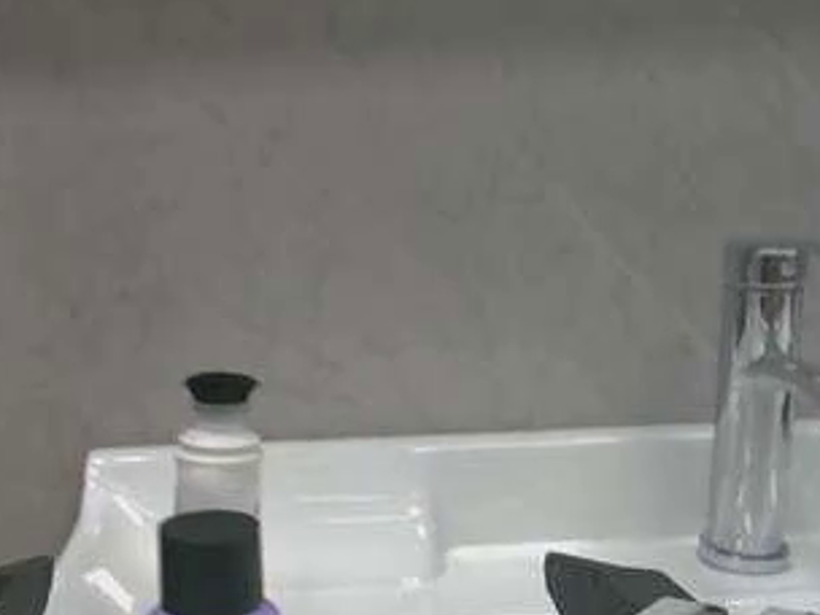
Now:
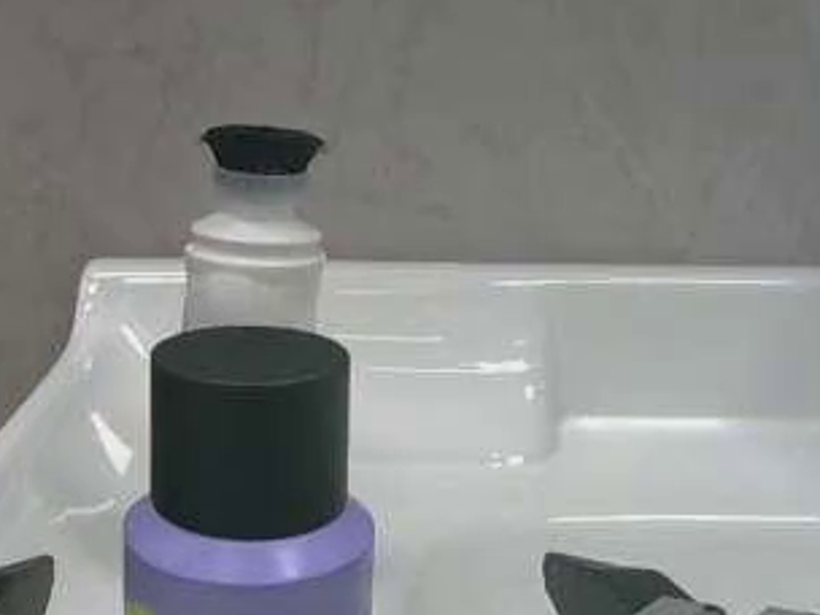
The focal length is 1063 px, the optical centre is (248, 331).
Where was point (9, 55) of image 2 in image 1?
[27, 302]
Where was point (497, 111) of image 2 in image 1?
[384, 328]
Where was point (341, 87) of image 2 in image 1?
[271, 316]
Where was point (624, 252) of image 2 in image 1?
[484, 424]
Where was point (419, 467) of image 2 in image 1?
[342, 592]
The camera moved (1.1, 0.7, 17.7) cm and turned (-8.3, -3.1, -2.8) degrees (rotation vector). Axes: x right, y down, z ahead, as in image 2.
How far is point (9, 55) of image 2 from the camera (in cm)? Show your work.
Match in image 1: (27, 302)
Lens distortion: small
Corrected for the turn = (27, 302) rotated by (8.3, 3.1, 2.8) degrees = (89, 138)
Disparity in y = 138 - 55 = 83 px
Pixels from centre = 138 - 331 = -193 px
Depth = (focal length · move down - pixels from centre · move ahead) / disparity = (1063 · 0.7 - (-193) · 17.7) / 83 = (744.1 - (-3416.1)) / 83 = 4160.2 / 83 = 50.1 cm
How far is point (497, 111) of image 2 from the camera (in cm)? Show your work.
Match in image 1: (384, 328)
Lens distortion: small
Corrected for the turn = (384, 328) rotated by (8.3, 3.1, 2.8) degrees = (449, 180)
Disparity in y = 180 - 111 = 69 px
Pixels from centre = 180 - 331 = -151 px
Depth = (focal length · move down - pixels from centre · move ahead) / disparity = (1063 · 0.7 - (-151) · 17.7) / 69 = (744.1 - (-2672.7)) / 69 = 3416.8 / 69 = 49.5 cm
